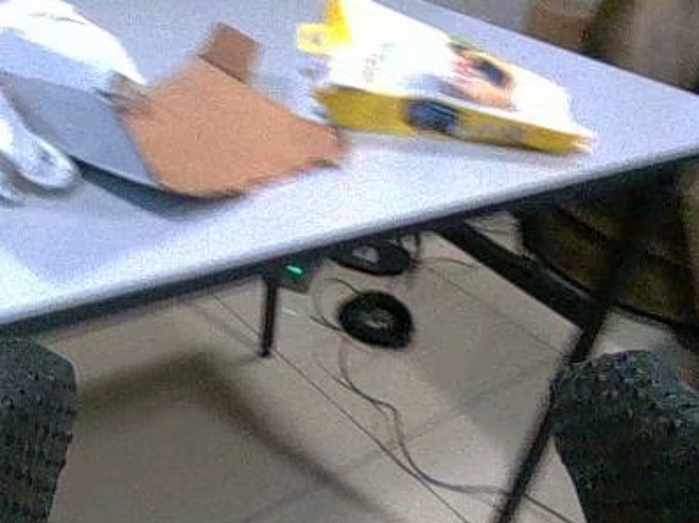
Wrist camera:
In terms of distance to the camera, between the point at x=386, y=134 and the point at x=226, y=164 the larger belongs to the point at x=386, y=134.
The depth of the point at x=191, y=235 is 342 millimeters.
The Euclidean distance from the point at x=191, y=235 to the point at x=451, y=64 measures 230 millimeters.
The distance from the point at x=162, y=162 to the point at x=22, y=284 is 128 millimeters.
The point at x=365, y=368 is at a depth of 1361 millimeters.
